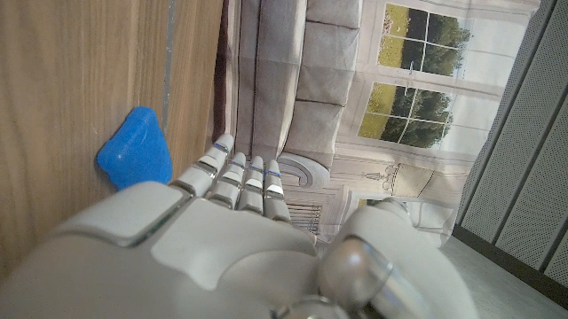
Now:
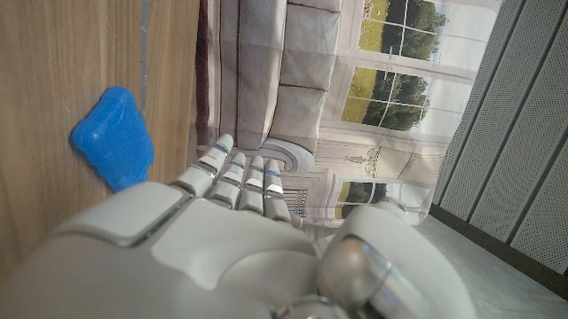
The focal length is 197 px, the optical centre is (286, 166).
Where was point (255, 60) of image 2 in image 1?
[272, 76]
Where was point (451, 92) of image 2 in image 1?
[476, 109]
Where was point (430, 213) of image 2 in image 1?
[453, 235]
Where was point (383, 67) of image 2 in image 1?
[404, 83]
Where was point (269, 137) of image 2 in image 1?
[284, 152]
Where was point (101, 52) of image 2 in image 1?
[129, 74]
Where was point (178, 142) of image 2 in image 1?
[195, 156]
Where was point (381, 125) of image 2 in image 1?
[400, 141]
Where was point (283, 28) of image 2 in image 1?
[301, 45]
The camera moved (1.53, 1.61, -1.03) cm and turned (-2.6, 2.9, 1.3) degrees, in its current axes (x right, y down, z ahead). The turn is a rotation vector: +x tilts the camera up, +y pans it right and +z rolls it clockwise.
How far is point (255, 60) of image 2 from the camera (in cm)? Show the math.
Match in image 1: (272, 76)
Lens distortion: small, but non-square pixels can throw off triangulation
Estimated depth ~ 55.5 cm
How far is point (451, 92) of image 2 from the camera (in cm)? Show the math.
Match in image 1: (476, 109)
Lens distortion: small, but non-square pixels can throw off triangulation
Estimated depth ~ 62.6 cm
